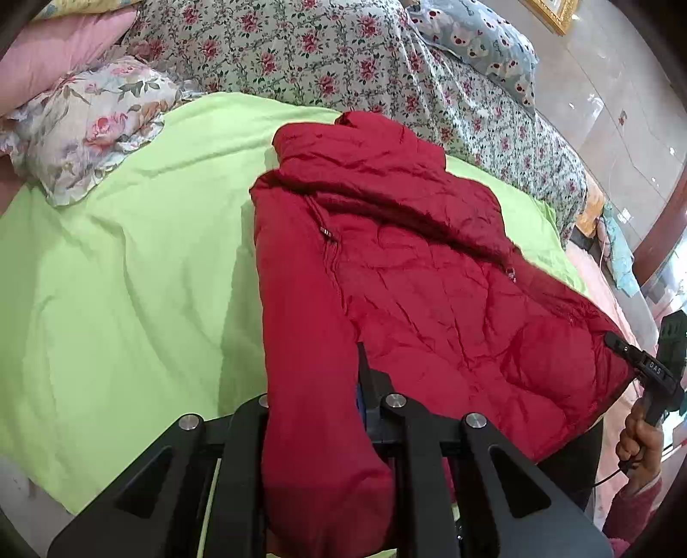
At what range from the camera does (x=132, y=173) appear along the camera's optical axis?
295 mm

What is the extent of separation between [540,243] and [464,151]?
1.168 ft

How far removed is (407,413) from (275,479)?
44 millimetres

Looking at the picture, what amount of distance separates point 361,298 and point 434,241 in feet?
0.553

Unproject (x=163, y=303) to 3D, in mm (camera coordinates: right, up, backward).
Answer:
(-160, -21, -216)

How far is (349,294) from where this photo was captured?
0.257 metres

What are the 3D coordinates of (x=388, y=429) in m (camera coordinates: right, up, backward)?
(0.018, -0.046, -0.072)

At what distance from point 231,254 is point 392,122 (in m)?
0.453

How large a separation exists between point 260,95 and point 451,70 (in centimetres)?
51.0

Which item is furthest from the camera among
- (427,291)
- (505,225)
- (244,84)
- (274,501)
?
(505,225)

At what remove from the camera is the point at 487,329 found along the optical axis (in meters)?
0.285

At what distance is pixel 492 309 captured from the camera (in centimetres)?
30.4

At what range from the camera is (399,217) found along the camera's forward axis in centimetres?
33.2

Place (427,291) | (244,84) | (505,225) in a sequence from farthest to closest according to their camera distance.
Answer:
(505,225) → (244,84) → (427,291)

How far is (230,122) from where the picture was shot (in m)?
0.419

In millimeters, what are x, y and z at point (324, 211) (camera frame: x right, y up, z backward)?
(-8, 83, -305)

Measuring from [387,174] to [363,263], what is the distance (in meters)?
0.145

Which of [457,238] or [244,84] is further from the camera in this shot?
[244,84]

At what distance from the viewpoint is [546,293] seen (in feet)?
1.064

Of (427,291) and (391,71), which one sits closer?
(427,291)

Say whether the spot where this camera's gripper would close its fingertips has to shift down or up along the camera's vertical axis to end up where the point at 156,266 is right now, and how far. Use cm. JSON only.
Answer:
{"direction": "up", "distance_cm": 5.1}

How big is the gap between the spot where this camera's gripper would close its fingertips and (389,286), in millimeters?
160

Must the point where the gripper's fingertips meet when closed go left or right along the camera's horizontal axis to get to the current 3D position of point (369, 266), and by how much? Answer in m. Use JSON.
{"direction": "right", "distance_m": 0.041}

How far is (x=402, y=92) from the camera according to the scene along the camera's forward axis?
517mm

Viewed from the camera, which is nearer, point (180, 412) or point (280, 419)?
point (280, 419)

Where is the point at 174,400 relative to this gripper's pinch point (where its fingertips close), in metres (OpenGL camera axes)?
(-0.127, -0.062, -0.041)

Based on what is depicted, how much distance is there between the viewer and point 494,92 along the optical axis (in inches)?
21.65
